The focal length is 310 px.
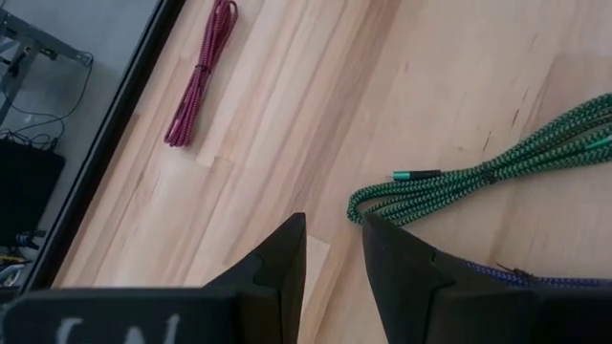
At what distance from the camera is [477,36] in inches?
8.41

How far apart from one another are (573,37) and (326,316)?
23.5cm

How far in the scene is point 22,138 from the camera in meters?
2.273

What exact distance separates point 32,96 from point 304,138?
3.227 meters

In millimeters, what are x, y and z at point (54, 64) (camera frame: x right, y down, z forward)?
(-2070, -902, 2499)

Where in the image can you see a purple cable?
[535, 280]

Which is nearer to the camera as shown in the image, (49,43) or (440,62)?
(440,62)

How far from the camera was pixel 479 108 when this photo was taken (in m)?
0.201

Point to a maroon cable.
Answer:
(195, 77)

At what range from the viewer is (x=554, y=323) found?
0.114 feet

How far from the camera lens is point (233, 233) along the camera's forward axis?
25.9cm

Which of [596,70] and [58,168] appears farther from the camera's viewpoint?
[58,168]

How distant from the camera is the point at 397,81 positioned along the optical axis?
23.1cm

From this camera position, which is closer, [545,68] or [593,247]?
[593,247]

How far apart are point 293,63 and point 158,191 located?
185 millimetres

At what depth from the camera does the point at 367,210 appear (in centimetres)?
20.6

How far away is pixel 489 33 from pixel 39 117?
3.053 metres

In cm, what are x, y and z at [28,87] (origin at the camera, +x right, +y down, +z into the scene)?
(-235.5, -73.6, 257.4)

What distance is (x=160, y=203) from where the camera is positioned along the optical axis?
30.8cm
